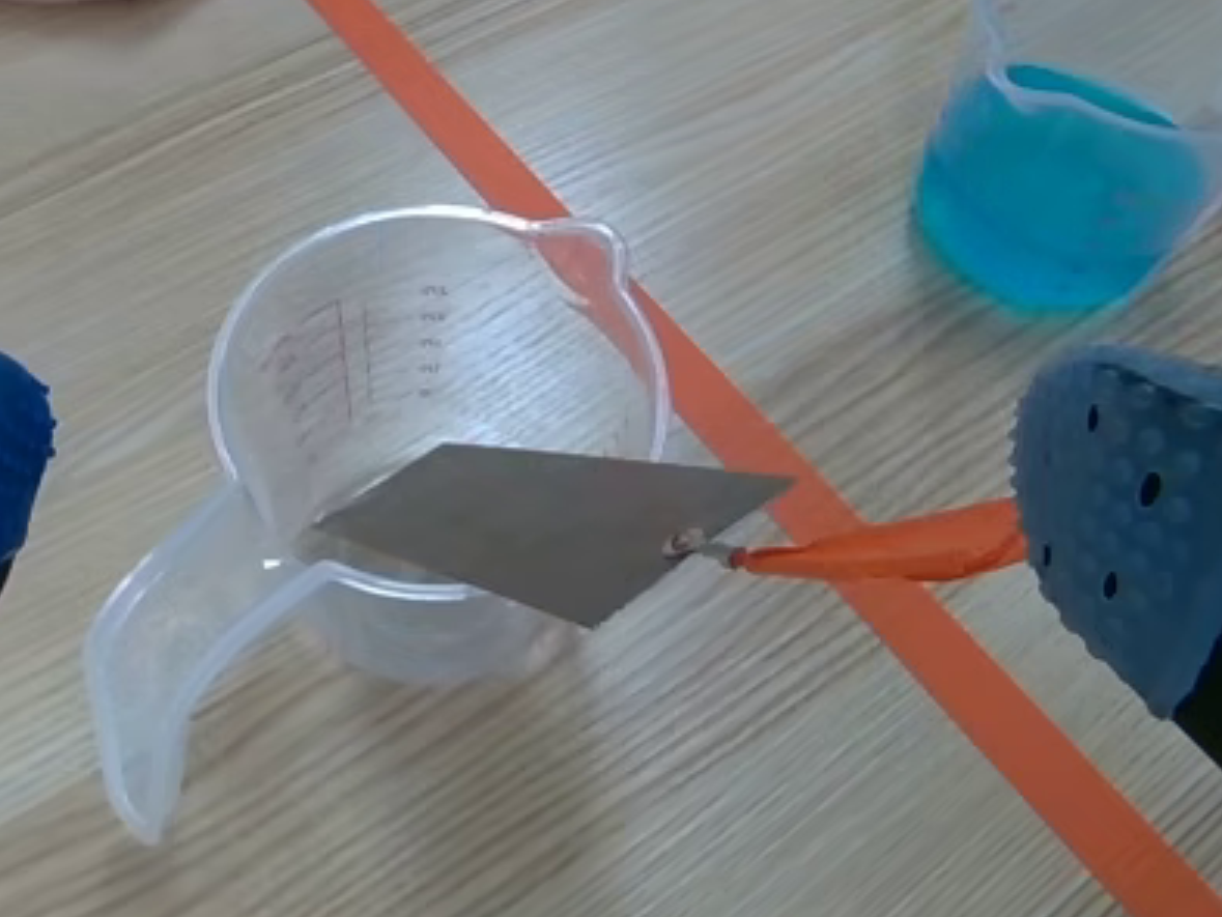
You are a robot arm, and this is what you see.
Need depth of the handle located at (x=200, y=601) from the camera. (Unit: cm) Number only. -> 22.8
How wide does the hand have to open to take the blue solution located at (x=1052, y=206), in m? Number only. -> 0.070
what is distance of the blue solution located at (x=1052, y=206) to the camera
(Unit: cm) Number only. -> 32.5
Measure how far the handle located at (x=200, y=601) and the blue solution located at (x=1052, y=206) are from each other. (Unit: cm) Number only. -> 24.5
